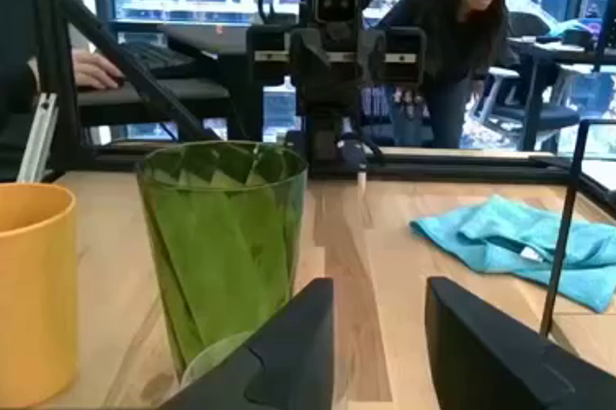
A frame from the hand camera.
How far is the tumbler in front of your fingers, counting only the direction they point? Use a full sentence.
The axial distance from the jaws to the tumbler is 141 mm.
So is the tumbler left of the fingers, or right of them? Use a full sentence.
The lateral correction needed for the tumbler is to the left.
